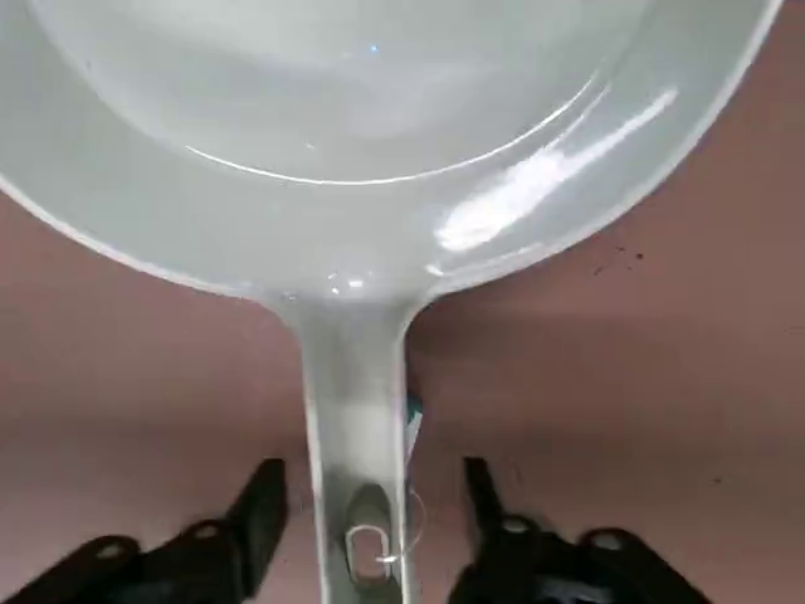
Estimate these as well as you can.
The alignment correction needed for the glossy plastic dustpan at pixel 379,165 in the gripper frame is 0.1 cm left and 10.2 cm up.
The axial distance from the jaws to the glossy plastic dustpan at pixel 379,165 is 3.5 cm.
